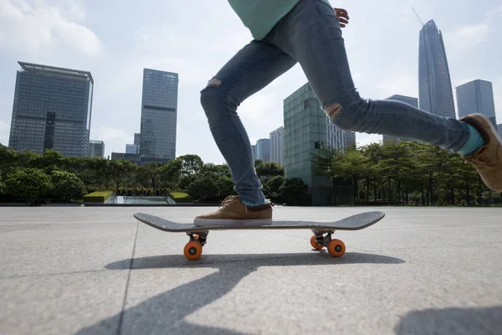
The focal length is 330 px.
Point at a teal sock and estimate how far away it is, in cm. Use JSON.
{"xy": [472, 141], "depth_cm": 102.5}
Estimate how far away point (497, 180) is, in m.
0.997
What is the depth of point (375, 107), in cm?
104.1
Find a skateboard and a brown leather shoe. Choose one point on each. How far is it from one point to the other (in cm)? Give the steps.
Skateboard: pixel (315, 227), depth ≈ 107.7 cm
Brown leather shoe: pixel (236, 214), depth ≈ 111.4 cm
Gap in the image plane ≈ 25.9 cm
Depth gap = 111.4 − 107.7 = 3.7 cm
Distance = √(gap in the image plane² + depth gap²) = √(25.9² + 3.7²) = 26.2 cm
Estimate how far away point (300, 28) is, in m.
1.064
